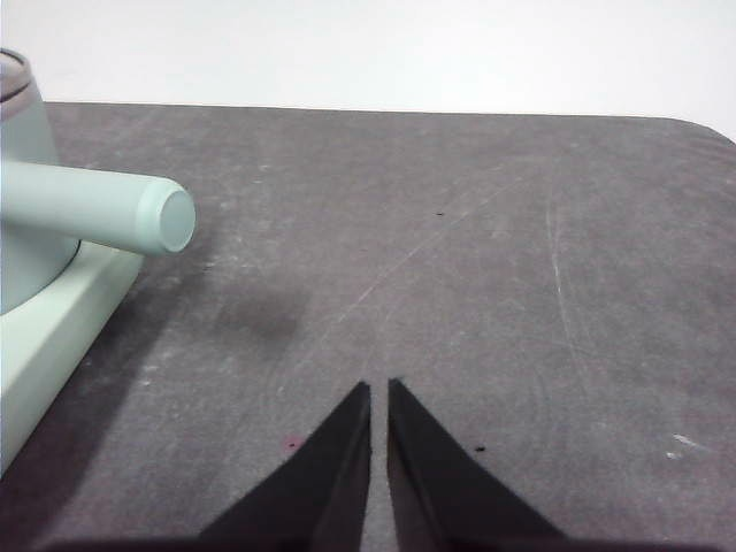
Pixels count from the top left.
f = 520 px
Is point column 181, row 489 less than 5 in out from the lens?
no
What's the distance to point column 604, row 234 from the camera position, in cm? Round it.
44 cm
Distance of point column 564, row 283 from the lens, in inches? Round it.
15 in
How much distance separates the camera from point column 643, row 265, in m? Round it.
0.40 m
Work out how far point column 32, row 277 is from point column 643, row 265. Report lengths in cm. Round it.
40 cm
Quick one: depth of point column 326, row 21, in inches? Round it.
25 in
